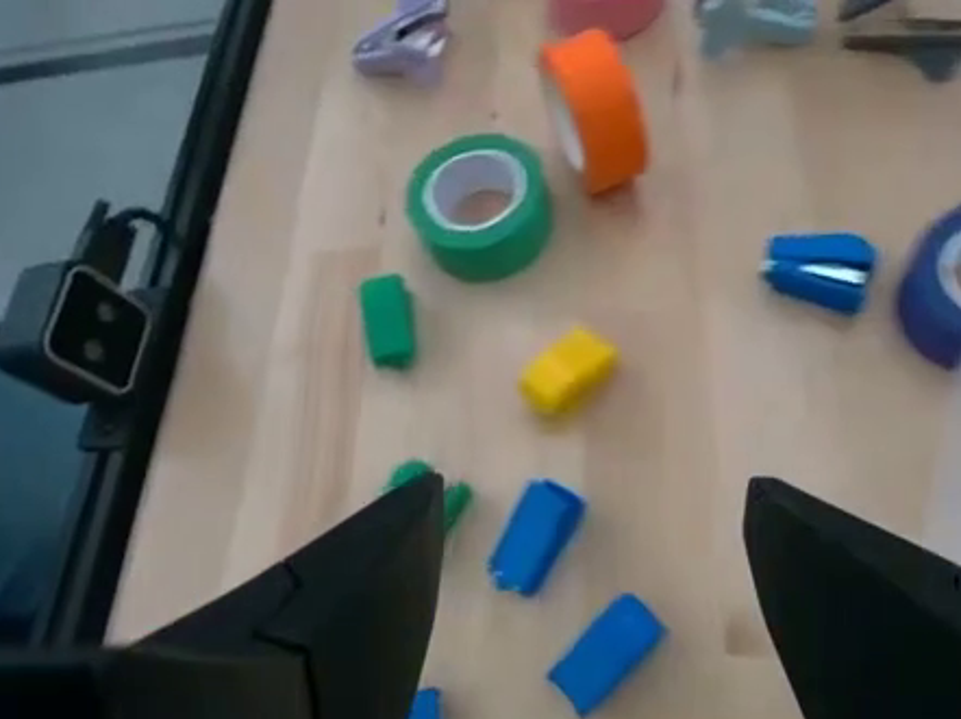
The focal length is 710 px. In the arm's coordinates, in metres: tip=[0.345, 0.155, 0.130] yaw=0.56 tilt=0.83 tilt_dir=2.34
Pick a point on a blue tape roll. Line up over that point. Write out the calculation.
Blue tape roll: at (942, 326)
Spot straight below the gripper: (658, 620)
Offset right in the picture ≈ 0.104 m
Offset up in the picture ≈ 0.095 m
Picture right, in the arm's axes = (cos(yaw), sin(yaw)) = (cos(0.56), sin(0.56)) = (0.847, 0.531)
Picture up, in the arm's axes = (-sin(yaw), cos(yaw)) = (-0.531, 0.847)
Move = offset right · picture right + offset up · picture up = 0.104 · (0.847, 0.531) + 0.095 · (-0.531, 0.847) = (0.038, 0.136) m
Target = tip + move = (0.345, 0.155) + (0.038, 0.136) = (0.383, 0.291) m
Distance to move = √(0.038² + 0.136²) = 0.141 m
Lined up before the move (within 0.02 m)? 0.141 ≥ 0.02, so no
